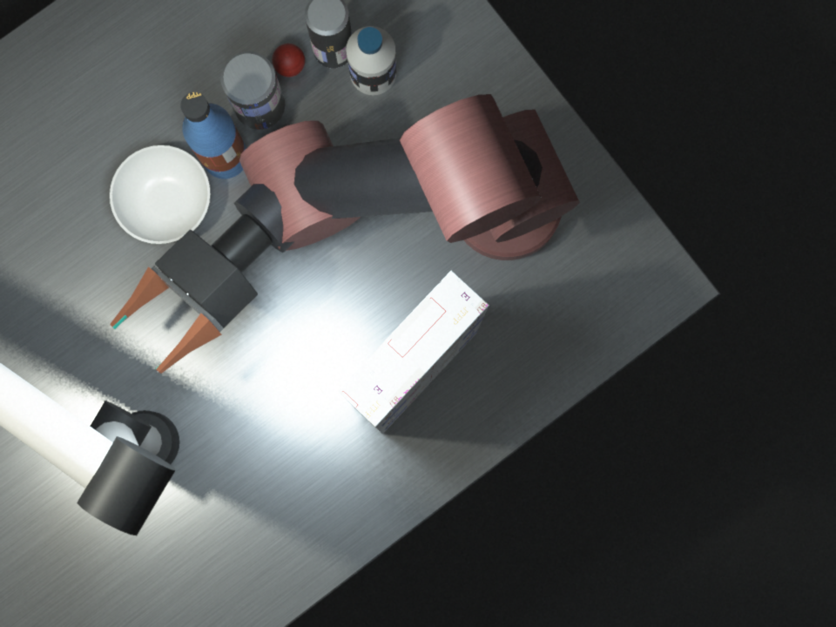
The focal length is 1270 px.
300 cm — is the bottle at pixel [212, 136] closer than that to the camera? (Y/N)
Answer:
Y
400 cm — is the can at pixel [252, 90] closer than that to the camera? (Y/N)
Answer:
Y
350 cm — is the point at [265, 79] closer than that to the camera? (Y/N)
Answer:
Y
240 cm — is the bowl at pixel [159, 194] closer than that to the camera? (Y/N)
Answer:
Y
